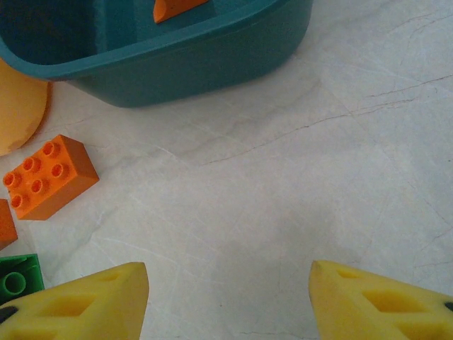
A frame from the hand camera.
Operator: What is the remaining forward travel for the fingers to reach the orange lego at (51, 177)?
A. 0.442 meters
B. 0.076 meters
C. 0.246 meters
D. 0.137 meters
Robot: B.
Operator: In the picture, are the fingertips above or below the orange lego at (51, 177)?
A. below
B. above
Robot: A.
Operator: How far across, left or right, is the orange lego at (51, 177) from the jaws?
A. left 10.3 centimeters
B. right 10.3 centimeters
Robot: A.
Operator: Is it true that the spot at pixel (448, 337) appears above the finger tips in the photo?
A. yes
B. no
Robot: B.
